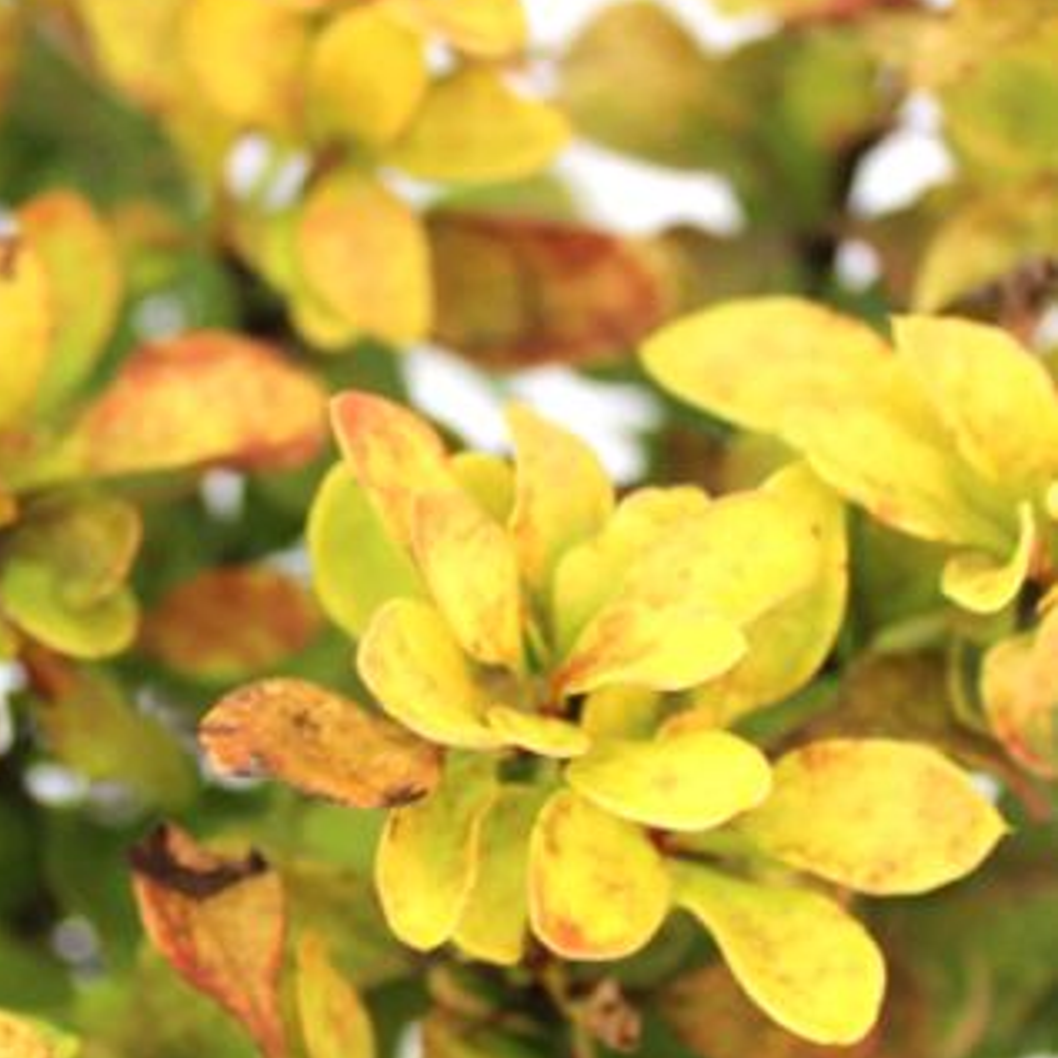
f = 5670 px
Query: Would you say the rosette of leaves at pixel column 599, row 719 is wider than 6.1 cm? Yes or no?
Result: No
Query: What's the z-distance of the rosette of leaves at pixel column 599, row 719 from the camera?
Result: ~39.5 cm
